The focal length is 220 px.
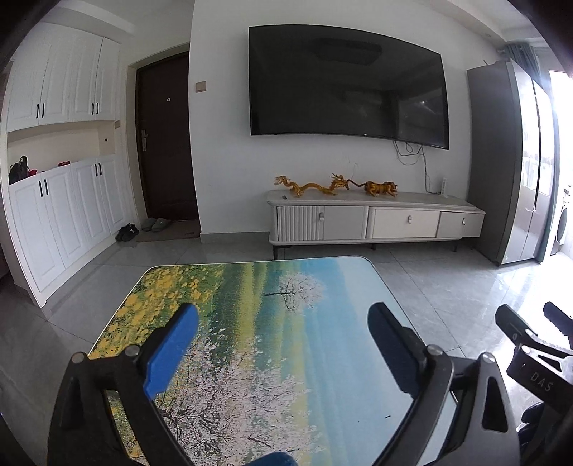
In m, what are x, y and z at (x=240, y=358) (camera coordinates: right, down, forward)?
(-0.063, 0.171, 0.284)

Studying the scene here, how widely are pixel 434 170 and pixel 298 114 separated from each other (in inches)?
47.15

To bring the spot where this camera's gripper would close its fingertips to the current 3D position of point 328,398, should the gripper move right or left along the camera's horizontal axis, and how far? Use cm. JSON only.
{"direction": "right", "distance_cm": 5.7}

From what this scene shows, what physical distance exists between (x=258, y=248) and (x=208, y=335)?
1.305m

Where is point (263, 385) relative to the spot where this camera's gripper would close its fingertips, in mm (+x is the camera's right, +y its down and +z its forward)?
(-26, 154, 113)

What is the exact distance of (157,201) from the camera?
2.238m

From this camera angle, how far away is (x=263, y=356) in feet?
0.951

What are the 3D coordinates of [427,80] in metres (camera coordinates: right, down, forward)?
(1.112, -1.245, 1.077)

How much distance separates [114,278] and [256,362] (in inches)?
61.74

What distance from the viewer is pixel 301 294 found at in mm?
420

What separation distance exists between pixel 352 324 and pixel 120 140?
8.763 feet

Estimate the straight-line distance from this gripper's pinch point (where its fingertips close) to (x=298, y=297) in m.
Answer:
0.291

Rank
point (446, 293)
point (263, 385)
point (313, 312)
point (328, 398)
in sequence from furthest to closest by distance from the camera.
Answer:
point (446, 293)
point (313, 312)
point (263, 385)
point (328, 398)

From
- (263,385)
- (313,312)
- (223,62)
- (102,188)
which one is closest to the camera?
(263,385)

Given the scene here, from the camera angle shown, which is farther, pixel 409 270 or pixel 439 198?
pixel 439 198

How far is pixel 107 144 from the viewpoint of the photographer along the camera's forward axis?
1692 mm

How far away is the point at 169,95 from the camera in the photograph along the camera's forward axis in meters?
1.750

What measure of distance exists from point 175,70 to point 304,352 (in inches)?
105.38

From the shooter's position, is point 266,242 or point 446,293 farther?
point 266,242

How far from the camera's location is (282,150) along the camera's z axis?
1.424 meters

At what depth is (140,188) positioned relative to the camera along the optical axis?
6.983 feet

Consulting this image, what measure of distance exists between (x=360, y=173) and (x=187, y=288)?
142.5 centimetres

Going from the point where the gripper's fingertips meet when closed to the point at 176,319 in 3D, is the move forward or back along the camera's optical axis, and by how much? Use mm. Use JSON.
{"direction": "back", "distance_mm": 40}

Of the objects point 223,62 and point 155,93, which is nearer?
point 223,62

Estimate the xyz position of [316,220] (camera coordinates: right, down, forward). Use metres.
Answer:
(0.204, -0.128, 1.349)

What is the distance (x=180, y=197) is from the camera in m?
2.203

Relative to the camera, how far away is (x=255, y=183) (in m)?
1.536
